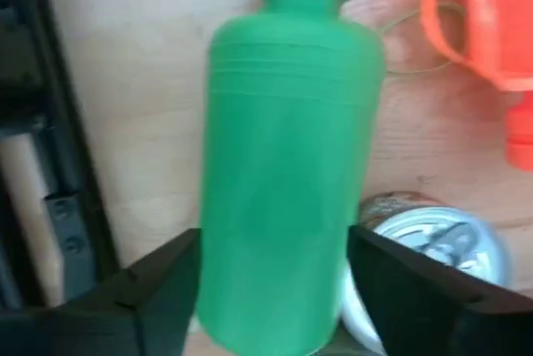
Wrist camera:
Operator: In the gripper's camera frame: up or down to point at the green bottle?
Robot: up
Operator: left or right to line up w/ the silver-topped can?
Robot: right
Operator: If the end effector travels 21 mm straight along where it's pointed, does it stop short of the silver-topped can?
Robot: yes
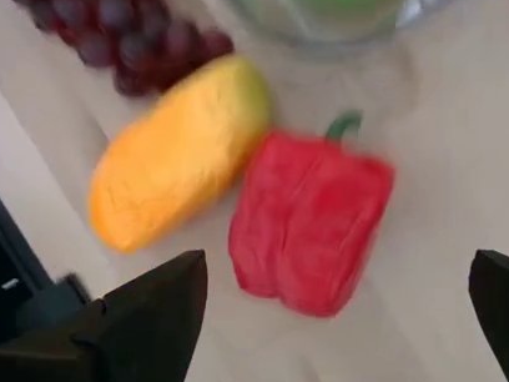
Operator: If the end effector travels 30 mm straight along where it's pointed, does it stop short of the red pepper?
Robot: yes
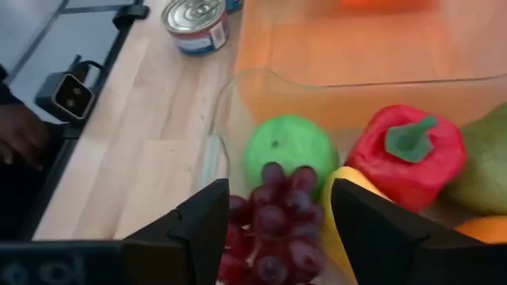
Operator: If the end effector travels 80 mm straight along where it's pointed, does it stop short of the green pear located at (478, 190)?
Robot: no
